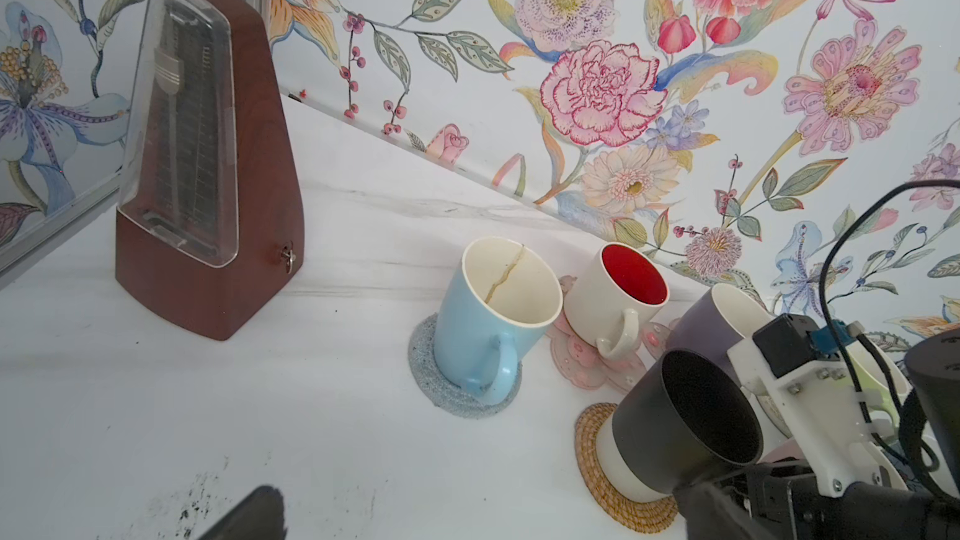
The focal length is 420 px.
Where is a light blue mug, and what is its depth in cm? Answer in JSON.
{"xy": [489, 321], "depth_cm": 28.5}
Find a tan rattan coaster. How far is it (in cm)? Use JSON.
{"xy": [647, 517], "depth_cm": 34.7}
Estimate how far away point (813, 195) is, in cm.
60.9
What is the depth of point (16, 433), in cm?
23.2
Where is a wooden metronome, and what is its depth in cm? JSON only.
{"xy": [208, 212], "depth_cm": 25.9}
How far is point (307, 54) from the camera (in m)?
0.557
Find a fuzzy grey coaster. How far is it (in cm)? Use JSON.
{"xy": [448, 396], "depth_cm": 34.7}
